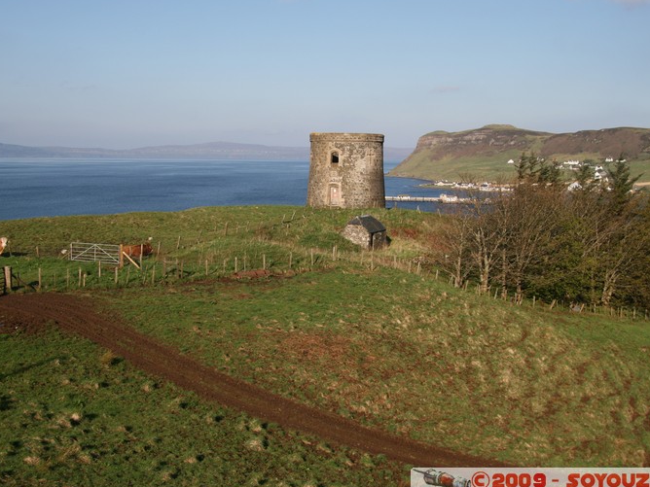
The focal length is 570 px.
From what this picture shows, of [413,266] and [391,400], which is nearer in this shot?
[391,400]

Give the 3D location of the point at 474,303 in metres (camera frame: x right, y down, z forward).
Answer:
(7.60, 3.07, 29.04)

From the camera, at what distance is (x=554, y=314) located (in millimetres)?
34268

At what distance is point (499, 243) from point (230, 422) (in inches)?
1006

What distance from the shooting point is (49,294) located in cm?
2573

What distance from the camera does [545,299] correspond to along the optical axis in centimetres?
3799

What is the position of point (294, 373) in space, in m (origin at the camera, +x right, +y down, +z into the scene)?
(-1.06, 4.50, 19.62)

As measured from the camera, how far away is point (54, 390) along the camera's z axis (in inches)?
666

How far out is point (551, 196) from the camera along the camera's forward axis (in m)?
42.2

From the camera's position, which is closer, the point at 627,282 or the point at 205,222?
the point at 627,282

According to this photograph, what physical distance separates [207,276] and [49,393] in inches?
554

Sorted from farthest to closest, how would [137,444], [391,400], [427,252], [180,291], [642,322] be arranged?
[427,252]
[642,322]
[180,291]
[391,400]
[137,444]

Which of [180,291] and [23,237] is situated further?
[23,237]

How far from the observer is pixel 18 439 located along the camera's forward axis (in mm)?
13964

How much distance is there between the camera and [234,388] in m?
18.3

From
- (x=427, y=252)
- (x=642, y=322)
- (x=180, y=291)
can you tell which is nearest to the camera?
(x=180, y=291)

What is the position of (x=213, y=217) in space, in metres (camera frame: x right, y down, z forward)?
(-10.10, -2.38, 51.38)

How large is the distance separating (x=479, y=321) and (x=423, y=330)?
11.6 feet

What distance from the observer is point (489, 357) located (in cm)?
2362

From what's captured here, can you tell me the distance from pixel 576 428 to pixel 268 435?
11.0m

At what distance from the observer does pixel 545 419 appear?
19951mm

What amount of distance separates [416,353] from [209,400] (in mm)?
8998

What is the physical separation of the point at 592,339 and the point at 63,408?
24.4 m
